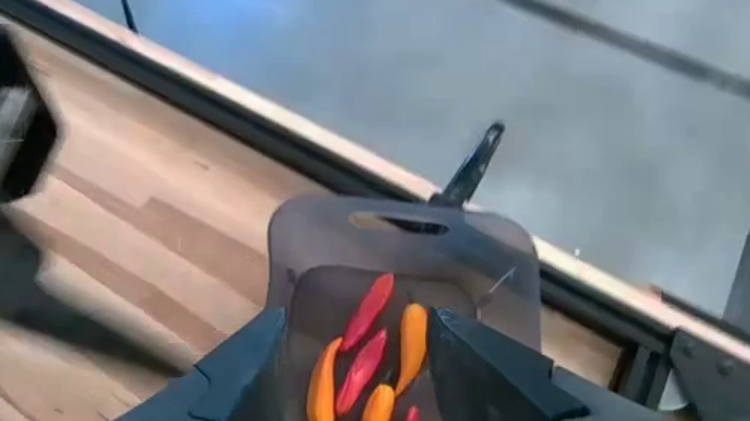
Considering only the vertical axis of the image, is the orange pepper at [320, 411] down or up from the yellow-orange pepper at [414, 314]?
down
Could the fingertips reach the small red pepper at [375, 301] by traveling at most 30 cm in a straight line? Yes or no?
Yes
So, is the yellow-orange pepper at [414, 314] currently left of my fingers? Yes or no?
No
